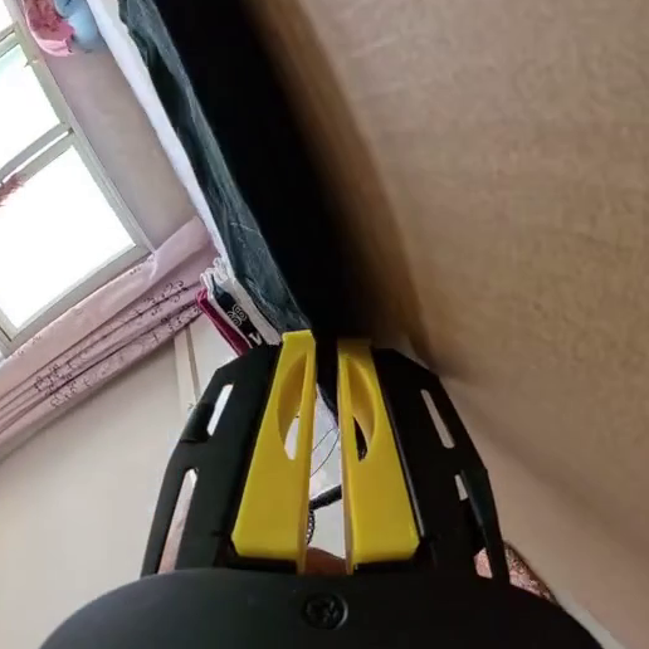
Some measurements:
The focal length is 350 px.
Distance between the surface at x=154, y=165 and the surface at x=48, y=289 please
193 cm.
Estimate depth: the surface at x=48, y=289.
336 cm.
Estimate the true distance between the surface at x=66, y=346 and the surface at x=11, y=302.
108 cm.
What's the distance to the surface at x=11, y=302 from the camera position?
315 cm.
